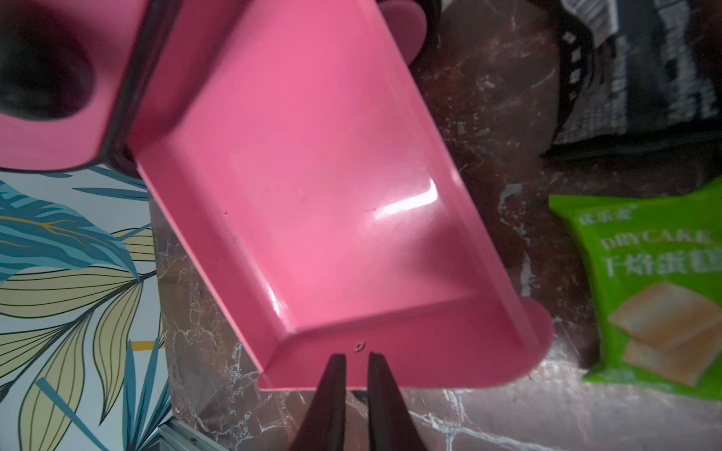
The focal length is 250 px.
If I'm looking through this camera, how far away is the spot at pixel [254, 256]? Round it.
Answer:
About 19 cm from the camera.
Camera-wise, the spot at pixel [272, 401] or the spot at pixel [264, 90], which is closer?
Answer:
Looks like the spot at pixel [264, 90].
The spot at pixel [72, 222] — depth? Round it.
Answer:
About 45 cm from the camera.
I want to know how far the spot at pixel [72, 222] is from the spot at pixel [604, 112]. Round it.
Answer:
roughly 70 cm
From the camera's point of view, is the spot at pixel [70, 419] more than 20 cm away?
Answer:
Yes
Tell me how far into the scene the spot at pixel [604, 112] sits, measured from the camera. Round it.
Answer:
Estimated at 9 cm.
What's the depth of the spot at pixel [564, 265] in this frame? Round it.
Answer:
That's 12 cm.
